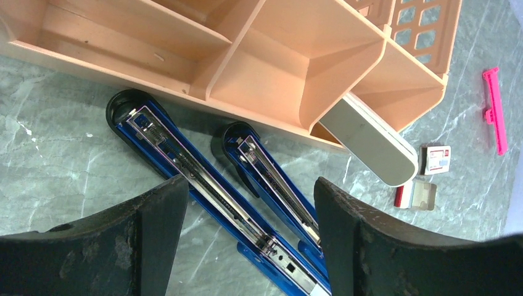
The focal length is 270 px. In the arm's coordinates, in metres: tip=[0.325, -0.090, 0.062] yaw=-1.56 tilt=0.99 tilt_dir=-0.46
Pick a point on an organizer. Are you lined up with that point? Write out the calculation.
Organizer: pixel (258, 61)
Going straight down, the gripper lands at: (224, 173)
Offset right in the picture ≈ 0.022 m
Offset up in the picture ≈ 0.076 m
Picture right, in the arm's axes = (cos(yaw), sin(yaw)) = (cos(-1.56), sin(-1.56)) = (0.011, -1.000)
Picture up, in the arm's axes = (-sin(yaw), cos(yaw)) = (1.000, 0.011)
Move = offset right · picture right + offset up · picture up = 0.022 · (0.011, -1.000) + 0.076 · (1.000, 0.011) = (0.076, -0.021) m
Goal = tip + move = (0.325, -0.090) + (0.076, -0.021) = (0.401, -0.111) m
Distance to move = √(0.076² + (-0.021)²) = 0.079 m
Lined up (within 0.02 m)? 0.079 ≥ 0.02, so no
